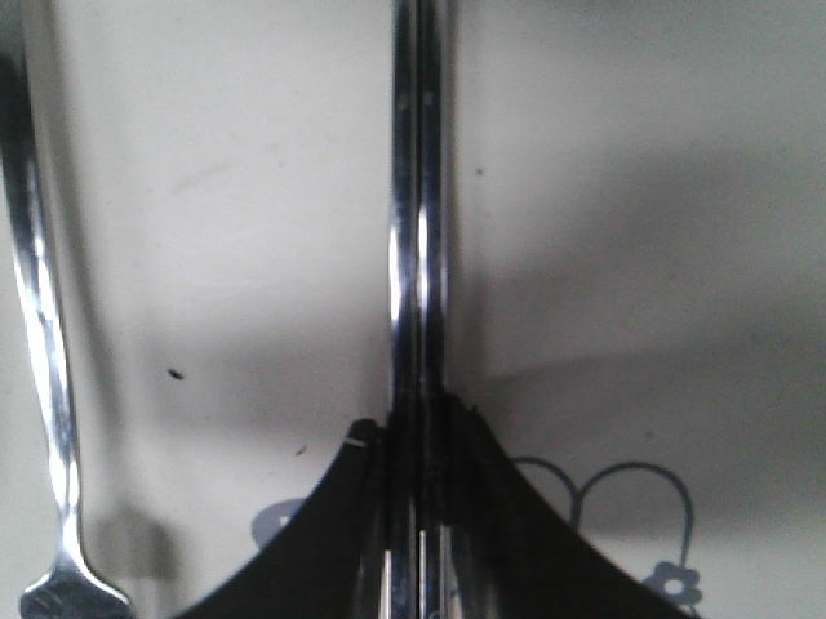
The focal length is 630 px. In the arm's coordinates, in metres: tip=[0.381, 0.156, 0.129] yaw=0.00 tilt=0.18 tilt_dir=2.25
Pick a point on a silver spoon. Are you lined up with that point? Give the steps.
Silver spoon: at (70, 592)
Where the gripper would land: (428, 453)
Gap right in the image ≈ -0.068 m
Gap up in the image ≈ -0.024 m
Image right, in the arm's axes = (cos(yaw), sin(yaw)) = (cos(0.00), sin(0.00)) = (1.000, 0.000)
Image up, in the arm's axes = (-sin(yaw), cos(yaw)) = (0.000, 1.000)
Move = gap right × image right + gap up × image up = -0.068 × (1.000, 0.000) + (-0.024) × (0.000, 1.000) = (-0.068, -0.024) m
Goal = tip + move = (0.381, 0.156) + (-0.068, -0.024) = (0.313, 0.132) m
Length of the move = √((-0.068)² + (-0.024)²) = 0.072 m
Lined up (within 0.02 m)? 0.072 ≥ 0.02, so no
